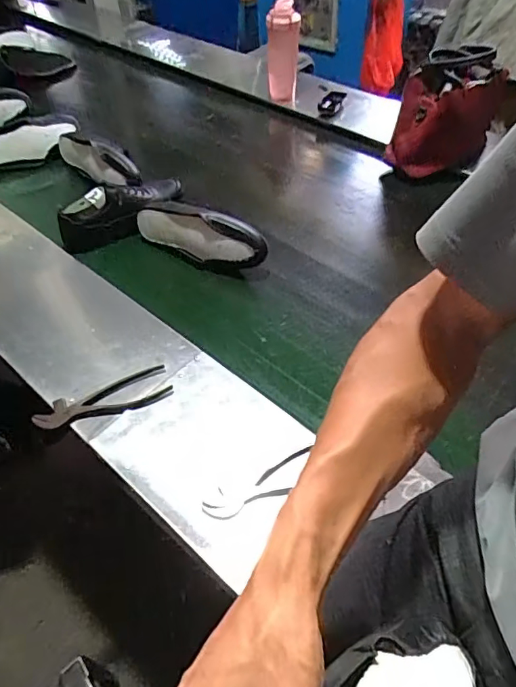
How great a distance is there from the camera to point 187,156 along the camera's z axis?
48.11 inches

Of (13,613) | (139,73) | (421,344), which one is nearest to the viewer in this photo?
(421,344)

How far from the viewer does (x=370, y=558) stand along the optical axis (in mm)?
434

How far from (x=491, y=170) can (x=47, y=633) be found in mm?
1389

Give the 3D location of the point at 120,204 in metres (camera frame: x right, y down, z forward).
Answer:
(-0.279, -0.282, 1.019)

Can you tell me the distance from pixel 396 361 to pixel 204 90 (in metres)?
1.414

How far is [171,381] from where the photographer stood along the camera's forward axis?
777mm

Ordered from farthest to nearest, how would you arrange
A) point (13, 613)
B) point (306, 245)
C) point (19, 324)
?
point (13, 613)
point (306, 245)
point (19, 324)

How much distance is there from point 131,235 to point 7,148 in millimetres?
467

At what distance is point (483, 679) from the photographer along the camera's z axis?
0.362 metres

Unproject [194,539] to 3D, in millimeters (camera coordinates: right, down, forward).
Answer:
(-77, 239, 612)

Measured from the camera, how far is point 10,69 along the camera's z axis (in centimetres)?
163.4

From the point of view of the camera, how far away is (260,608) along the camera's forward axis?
0.878 feet

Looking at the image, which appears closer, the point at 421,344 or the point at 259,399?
the point at 421,344

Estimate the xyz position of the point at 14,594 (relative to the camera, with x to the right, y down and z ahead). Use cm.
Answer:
(-59.0, 61.0, 121.8)

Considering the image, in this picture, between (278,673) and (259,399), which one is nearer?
(278,673)

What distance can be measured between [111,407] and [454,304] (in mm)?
534

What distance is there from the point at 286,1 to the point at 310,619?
1517 mm

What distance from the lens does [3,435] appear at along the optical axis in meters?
1.022

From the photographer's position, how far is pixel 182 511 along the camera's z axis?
0.623m

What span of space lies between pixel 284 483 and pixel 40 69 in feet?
5.429

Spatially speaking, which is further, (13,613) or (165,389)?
(13,613)

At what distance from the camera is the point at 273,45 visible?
1.336 meters
